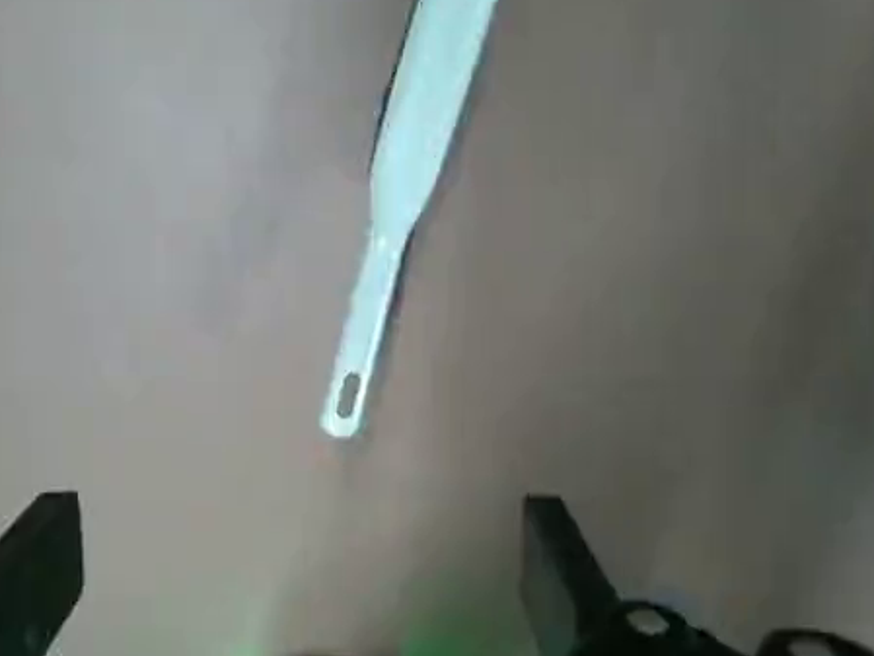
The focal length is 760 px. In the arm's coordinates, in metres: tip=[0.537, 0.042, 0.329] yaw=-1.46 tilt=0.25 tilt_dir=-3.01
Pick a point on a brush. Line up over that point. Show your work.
Brush: pixel (400, 174)
Going straight down, the gripper lands at: (337, 144)
Gap right in the picture: about 0.035 m
Gap up in the picture: about -0.007 m
Picture right, in the arm's axes = (cos(yaw), sin(yaw)) = (cos(-1.46), sin(-1.46)) = (0.111, -0.994)
Picture up, in the arm's axes = (-sin(yaw), cos(yaw)) = (0.994, 0.111)
Move = gap right * picture right + gap up * picture up = 0.035 * (0.111, -0.994) + (-0.007) * (0.994, 0.111) = (-0.003, -0.036) m
Goal = tip + move = (0.537, 0.042) + (-0.003, -0.036) = (0.534, 0.006) m
Length of the move = sqrt((-0.003)^2 + (-0.036)^2) = 0.036 m
Already lined up (within 0.02 m)? 0.036 >= 0.02, so no
